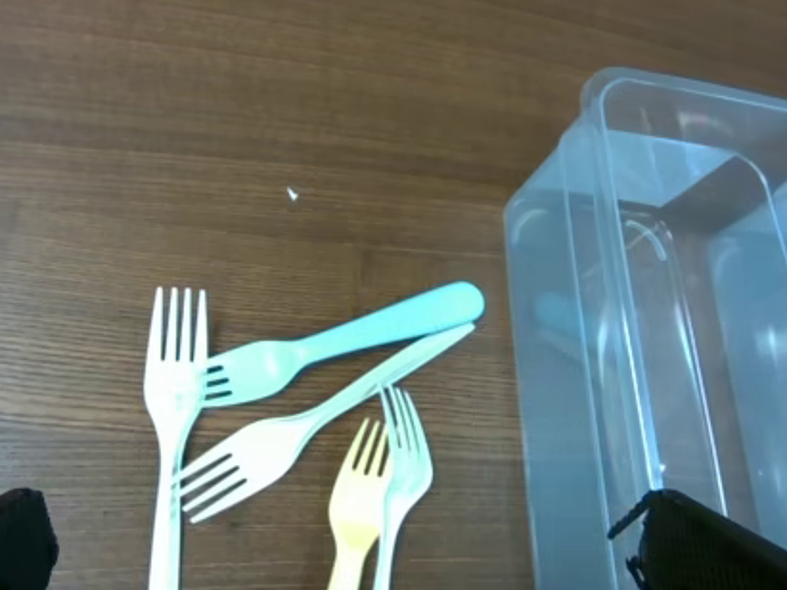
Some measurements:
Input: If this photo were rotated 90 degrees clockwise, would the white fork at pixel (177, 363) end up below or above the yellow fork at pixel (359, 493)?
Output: above
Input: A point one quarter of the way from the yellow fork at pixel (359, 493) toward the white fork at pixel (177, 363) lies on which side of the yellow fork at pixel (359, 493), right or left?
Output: left
